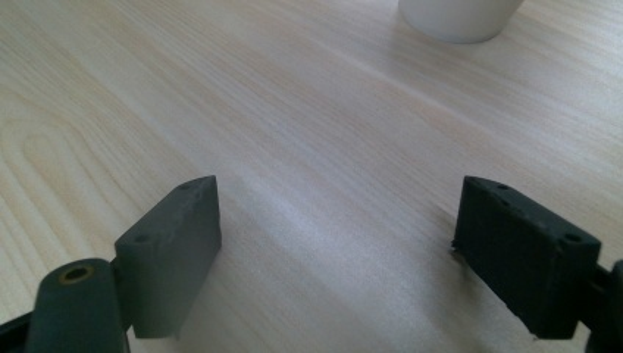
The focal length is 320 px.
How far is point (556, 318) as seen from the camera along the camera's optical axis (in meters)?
0.07

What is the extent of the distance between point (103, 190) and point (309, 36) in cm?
12.2

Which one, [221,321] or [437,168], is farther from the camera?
[437,168]

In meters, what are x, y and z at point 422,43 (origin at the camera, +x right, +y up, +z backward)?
(0.061, 0.072, -0.173)

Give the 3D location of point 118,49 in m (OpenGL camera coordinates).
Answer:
(-0.092, 0.060, -0.151)

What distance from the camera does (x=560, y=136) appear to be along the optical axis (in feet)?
0.47

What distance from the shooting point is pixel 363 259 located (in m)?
0.11

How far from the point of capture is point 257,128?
0.13 metres

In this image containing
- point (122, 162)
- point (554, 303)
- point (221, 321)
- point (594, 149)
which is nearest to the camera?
point (554, 303)

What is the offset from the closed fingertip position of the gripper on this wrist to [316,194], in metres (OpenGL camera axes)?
(-0.007, 0.000, -0.005)

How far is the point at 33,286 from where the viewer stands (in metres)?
0.10

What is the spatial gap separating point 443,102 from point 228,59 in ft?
0.34

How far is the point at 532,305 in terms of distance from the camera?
0.221 feet

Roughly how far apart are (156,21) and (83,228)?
115 mm

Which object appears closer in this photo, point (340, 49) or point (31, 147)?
point (31, 147)

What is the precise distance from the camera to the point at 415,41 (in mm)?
174

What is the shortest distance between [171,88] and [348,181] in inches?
3.45

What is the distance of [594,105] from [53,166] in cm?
24.1

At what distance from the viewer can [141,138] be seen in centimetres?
12.5

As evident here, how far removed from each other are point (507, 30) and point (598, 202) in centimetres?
11.4

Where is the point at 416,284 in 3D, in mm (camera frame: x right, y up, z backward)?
(34, -35, -104)

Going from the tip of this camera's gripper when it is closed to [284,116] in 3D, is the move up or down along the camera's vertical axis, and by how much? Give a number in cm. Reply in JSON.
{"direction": "up", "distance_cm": 3.2}

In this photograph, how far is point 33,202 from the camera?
0.11m

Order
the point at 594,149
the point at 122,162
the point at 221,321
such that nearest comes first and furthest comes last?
the point at 221,321, the point at 122,162, the point at 594,149

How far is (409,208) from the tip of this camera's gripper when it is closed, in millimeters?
29

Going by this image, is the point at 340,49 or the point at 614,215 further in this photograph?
the point at 340,49

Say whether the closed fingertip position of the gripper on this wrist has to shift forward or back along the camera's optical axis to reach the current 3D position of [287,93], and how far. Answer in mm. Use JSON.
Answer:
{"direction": "forward", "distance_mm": 31}
